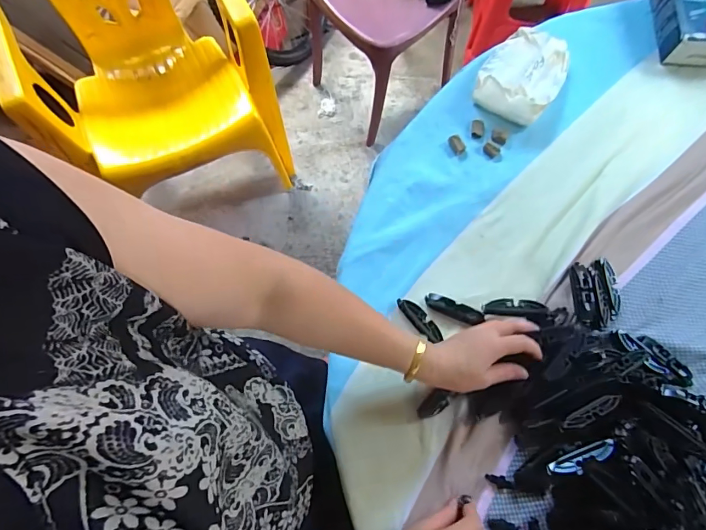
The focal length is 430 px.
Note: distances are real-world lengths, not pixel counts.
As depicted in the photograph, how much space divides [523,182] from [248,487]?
51.1 cm

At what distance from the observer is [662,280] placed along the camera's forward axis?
1.850ft

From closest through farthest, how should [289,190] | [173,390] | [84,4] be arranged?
[173,390]
[84,4]
[289,190]

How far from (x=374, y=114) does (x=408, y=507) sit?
130.0cm

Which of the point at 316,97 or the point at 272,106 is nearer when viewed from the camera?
the point at 272,106

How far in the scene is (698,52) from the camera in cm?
64.8

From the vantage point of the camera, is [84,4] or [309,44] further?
[309,44]

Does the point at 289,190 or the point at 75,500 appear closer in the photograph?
the point at 75,500

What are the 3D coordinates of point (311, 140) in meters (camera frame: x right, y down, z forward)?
(-0.152, -0.461, 1.653)

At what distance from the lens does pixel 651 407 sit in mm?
452

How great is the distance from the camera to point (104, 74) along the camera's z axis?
128.5cm

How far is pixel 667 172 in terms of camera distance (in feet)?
2.004

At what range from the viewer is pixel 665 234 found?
0.581 metres

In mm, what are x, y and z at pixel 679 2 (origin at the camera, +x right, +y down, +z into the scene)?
(501, -401, 653)

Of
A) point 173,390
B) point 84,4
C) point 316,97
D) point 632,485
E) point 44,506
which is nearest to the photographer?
point 44,506

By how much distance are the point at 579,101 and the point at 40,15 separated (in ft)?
5.427

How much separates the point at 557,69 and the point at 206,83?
98.0 cm

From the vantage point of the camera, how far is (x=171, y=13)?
4.298 ft

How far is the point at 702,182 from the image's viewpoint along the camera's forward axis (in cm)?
60.3

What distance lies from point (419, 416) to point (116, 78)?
129.7cm

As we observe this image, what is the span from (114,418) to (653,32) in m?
0.890

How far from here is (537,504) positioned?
1.557 ft

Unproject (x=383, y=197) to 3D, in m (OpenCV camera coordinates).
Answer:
(0.043, -0.094, 0.608)
